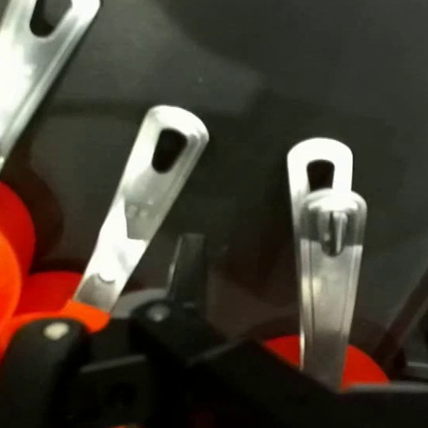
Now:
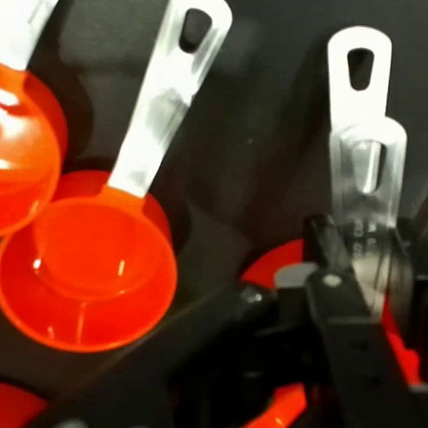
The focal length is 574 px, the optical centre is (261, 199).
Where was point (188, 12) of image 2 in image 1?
[163, 131]
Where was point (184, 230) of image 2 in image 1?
hidden
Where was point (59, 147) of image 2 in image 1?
[20, 263]
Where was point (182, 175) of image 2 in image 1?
[154, 278]
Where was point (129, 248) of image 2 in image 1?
hidden
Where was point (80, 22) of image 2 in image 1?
[53, 134]
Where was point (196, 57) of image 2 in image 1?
[170, 174]
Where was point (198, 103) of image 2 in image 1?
[172, 212]
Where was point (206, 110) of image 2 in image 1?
[181, 219]
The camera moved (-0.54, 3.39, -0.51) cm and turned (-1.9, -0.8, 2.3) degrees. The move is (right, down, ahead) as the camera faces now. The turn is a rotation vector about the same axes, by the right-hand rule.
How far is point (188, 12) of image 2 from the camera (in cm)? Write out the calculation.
In image 1: (163, 131)
Lens distortion: small
Without the rotation = (163, 131) rotated by (1.9, 0.8, -2.3) degrees = (168, 116)
Disparity in y = 116 - 12 = 104 px
Pixels from centre = 116 - 199 = -83 px
Depth = (focal length * move down - pixels from centre * move ahead) / disparity = (574 * 3.39 - (-83) * (-0.51)) / 104 = (1945.86 - 42.33) / 104 = 1903.53 / 104 = 18.3 cm
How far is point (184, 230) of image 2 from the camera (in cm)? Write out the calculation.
In image 1: hidden, so can't triangulate
Depth by eye: about 24.1 cm
